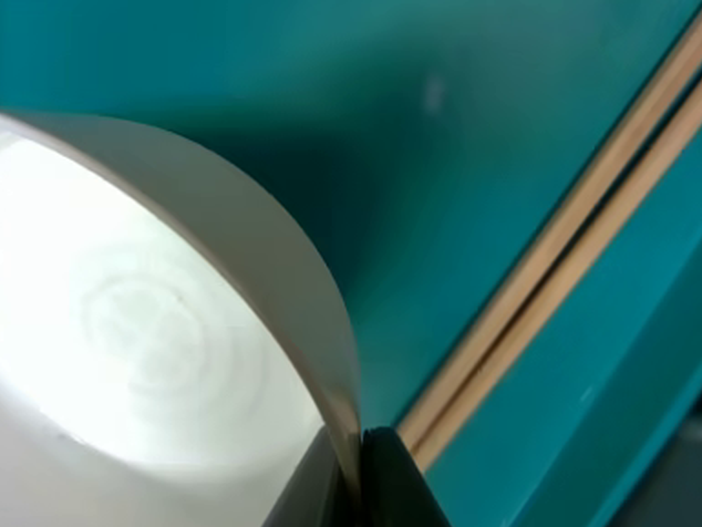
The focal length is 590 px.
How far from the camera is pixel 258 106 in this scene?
0.153 meters

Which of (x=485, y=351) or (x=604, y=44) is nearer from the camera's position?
(x=604, y=44)

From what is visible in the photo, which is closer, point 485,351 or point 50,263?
point 50,263

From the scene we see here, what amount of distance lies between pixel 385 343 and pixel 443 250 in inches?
1.22

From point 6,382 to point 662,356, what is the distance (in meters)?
0.165

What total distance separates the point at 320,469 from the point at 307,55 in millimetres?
108

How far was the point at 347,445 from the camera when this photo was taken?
0.080 meters

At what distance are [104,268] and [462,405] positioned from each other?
0.338 ft

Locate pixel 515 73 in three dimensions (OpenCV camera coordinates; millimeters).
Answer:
(41, -48, 147)

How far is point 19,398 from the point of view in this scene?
0.141 m

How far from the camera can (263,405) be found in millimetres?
135

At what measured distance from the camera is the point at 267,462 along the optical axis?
5.50 inches

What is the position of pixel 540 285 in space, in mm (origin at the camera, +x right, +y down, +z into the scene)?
(51, 6, 160)

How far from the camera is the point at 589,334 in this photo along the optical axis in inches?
6.43

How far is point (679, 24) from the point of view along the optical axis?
0.141m

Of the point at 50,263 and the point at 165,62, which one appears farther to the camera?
the point at 165,62

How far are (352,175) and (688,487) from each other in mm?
113

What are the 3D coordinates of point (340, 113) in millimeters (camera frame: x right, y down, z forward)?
(-3, -39, 152)

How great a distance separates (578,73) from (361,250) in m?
0.072

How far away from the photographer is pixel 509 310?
0.533ft

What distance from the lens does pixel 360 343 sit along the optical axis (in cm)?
16.8
